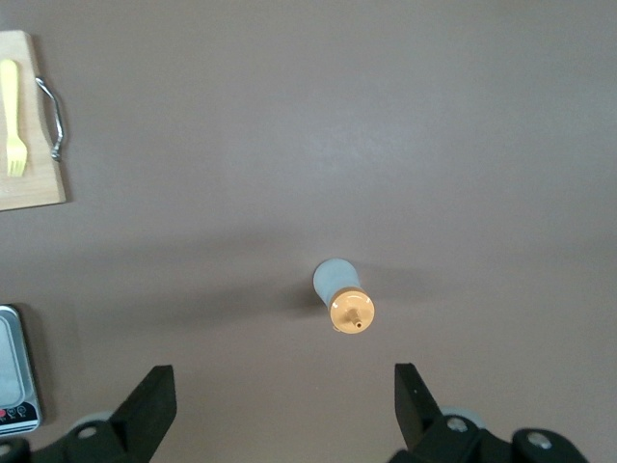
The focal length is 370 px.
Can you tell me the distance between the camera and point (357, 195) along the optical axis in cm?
57.9

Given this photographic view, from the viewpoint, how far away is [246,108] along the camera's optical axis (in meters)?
0.553

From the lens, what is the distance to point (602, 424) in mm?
654

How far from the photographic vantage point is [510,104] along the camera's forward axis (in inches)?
22.58

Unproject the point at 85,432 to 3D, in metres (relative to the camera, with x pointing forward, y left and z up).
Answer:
(0.101, 0.062, -0.055)

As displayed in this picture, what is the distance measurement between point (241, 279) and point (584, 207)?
22.29 inches

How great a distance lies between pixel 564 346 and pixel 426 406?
2.182 feet

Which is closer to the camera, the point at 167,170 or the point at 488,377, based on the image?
the point at 167,170

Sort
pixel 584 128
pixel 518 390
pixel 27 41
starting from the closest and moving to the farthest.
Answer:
1. pixel 27 41
2. pixel 584 128
3. pixel 518 390

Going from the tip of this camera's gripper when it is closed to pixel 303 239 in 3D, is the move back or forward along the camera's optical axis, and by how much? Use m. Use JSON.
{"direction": "forward", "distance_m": 0.420}

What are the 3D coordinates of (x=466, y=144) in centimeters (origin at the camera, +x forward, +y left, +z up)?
(57.8, -24.1, 13.8)

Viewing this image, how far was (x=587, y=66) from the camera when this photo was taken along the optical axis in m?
0.572

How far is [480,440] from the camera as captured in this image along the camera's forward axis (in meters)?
0.100

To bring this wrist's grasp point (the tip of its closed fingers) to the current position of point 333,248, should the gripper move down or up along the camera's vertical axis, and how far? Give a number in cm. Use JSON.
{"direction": "up", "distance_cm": 3.6}

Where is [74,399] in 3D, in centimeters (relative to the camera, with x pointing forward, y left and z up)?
(59.5, 38.0, -26.9)

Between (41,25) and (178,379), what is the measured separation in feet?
1.840

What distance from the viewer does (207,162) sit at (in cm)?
56.0

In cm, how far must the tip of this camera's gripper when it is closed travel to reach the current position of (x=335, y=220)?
42.9

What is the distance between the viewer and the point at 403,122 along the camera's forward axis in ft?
1.865

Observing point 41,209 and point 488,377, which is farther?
point 488,377

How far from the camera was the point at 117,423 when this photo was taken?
11.2 centimetres

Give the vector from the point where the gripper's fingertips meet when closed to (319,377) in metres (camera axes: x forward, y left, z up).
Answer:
(0.450, -0.025, -0.179)

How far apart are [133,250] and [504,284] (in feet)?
1.954

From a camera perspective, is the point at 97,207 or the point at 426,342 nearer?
the point at 97,207

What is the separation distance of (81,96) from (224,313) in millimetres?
383

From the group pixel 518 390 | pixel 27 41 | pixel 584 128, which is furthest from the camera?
pixel 518 390

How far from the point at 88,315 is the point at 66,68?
37.0 centimetres
